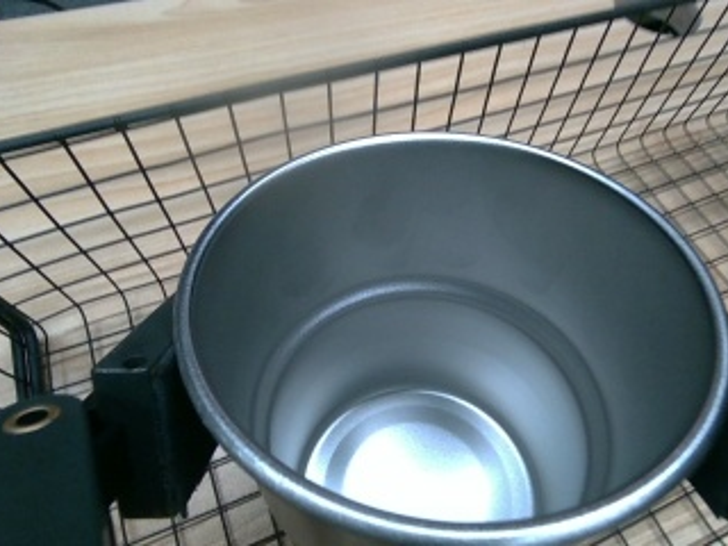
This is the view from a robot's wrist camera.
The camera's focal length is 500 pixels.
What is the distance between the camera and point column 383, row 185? 4in
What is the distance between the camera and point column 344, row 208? 4in
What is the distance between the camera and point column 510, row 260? 4in
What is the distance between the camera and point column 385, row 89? 9in
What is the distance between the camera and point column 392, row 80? 9in
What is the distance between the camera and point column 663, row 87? 9in
